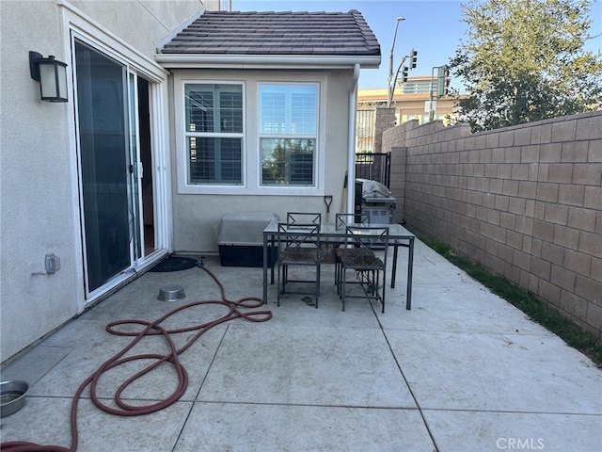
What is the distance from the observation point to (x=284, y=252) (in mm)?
4227

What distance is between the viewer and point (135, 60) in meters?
4.59

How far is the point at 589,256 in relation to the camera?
10.9 feet

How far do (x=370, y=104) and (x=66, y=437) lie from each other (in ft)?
85.7

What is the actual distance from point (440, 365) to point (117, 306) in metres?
3.03

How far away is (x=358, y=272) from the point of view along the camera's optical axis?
5.21 metres

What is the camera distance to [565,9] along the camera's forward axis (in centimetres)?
771

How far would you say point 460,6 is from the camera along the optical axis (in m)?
8.83

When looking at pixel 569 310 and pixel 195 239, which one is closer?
pixel 569 310

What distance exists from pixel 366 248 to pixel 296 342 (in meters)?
1.46

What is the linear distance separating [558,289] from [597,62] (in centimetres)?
615

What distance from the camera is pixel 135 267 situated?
4.80 metres

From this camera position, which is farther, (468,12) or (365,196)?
(468,12)

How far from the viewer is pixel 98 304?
12.8ft

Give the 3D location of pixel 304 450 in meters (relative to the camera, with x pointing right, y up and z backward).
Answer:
(0.02, -1.14, -2.00)

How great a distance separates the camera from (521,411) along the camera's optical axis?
2.34 m

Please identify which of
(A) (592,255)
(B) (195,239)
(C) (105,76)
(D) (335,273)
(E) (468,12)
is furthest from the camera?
(E) (468,12)

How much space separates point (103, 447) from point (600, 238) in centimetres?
377

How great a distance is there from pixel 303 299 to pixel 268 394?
1808 millimetres

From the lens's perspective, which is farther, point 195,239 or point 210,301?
point 195,239

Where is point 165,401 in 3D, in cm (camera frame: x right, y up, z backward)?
(-80, -104, -232)

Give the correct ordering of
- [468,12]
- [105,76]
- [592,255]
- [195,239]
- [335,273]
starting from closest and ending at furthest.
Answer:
[592,255]
[105,76]
[335,273]
[195,239]
[468,12]

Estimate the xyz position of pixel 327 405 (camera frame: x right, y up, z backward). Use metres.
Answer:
(0.16, -1.08, -2.37)
